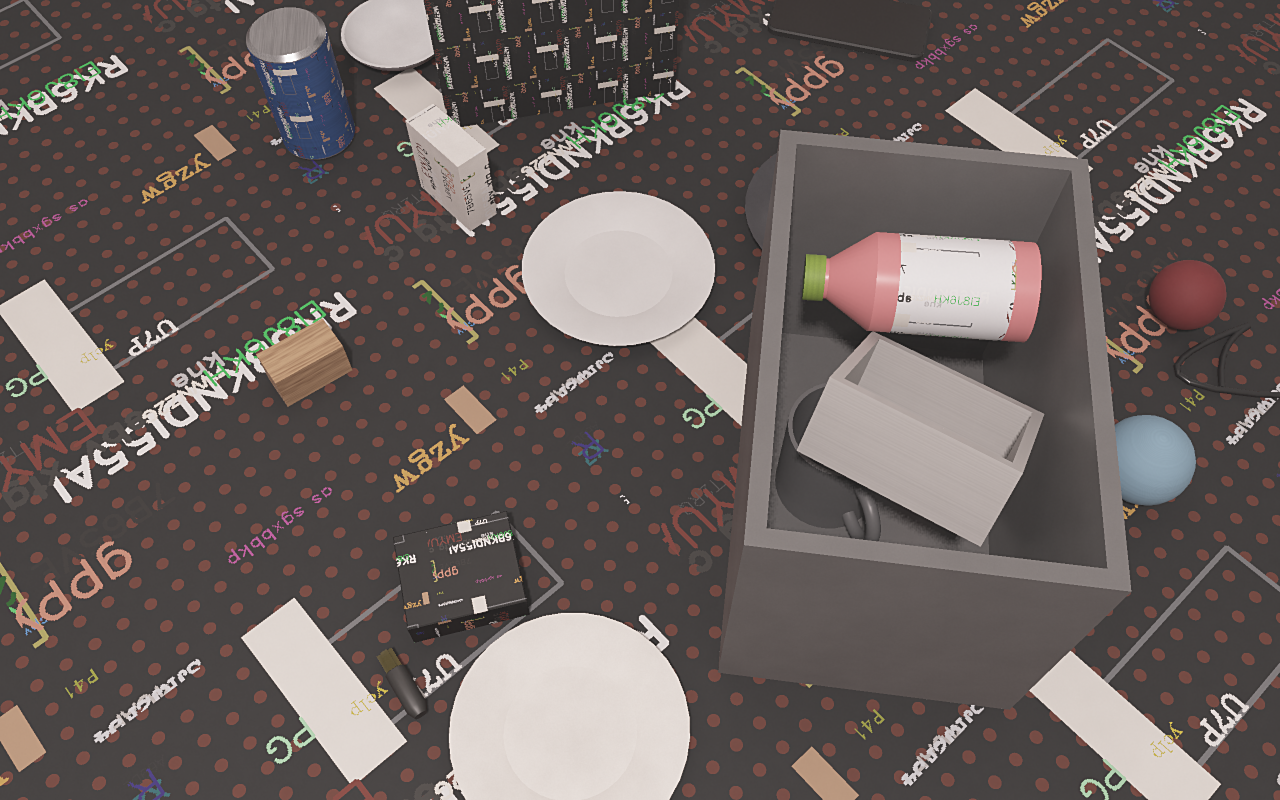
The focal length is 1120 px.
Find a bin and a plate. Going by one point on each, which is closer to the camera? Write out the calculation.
Bin: pixel (917, 445), depth ≈ 64.3 cm
Plate: pixel (570, 715), depth ≈ 76.0 cm
Compare the depths: 64.3 < 76.0
Answer: bin
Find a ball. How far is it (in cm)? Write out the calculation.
Location: (1153, 459)
Edge pixels: (1152, 415), (1161, 503)
Size in the image = √((1161 - 1152)² + (503 - 415)²) = 88 px
Real size ≈ 6.4 cm
Depth = focal length · real size / size in the image = 1120 · 6.4 / 88 = 81.5 cm
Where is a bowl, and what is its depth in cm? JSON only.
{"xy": [388, 34], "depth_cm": 110.1}
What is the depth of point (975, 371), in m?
0.90
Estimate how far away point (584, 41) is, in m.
0.99
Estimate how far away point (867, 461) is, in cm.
66.0
